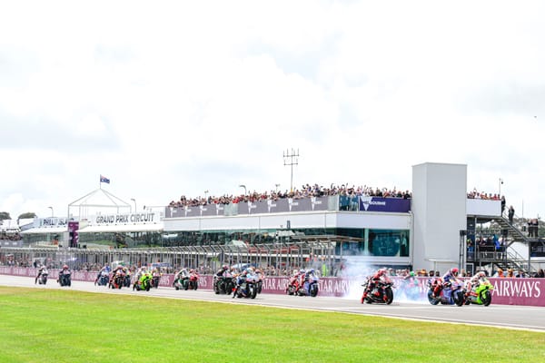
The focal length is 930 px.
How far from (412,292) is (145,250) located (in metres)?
33.0

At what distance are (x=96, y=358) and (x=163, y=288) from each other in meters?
46.1

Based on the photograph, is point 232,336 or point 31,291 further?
point 31,291

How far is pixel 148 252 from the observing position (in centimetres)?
7019

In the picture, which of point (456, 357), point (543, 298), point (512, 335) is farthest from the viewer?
point (543, 298)

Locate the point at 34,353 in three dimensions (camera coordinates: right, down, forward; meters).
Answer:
(-4.27, 3.09, 16.64)

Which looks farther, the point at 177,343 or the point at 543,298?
the point at 543,298

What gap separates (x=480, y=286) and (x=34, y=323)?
1810cm

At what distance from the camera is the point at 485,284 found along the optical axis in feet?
116

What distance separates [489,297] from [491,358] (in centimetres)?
2067

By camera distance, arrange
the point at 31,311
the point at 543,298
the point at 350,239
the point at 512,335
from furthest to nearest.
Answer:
the point at 350,239 → the point at 543,298 → the point at 31,311 → the point at 512,335

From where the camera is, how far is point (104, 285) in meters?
64.6

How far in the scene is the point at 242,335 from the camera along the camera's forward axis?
1948cm

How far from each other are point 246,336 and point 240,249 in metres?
38.0

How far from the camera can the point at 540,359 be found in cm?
1478

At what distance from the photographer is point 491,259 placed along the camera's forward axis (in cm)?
6412

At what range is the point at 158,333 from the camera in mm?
20094

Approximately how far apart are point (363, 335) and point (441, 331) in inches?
74.9

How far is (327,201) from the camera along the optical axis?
66.8m

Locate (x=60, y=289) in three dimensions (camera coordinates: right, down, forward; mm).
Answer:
(-11986, 6134, 52469)

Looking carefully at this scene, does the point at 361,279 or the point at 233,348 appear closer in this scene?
the point at 233,348

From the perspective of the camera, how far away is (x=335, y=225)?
65.4 metres

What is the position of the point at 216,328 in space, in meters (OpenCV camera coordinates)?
(-1.30, 3.41, 21.58)
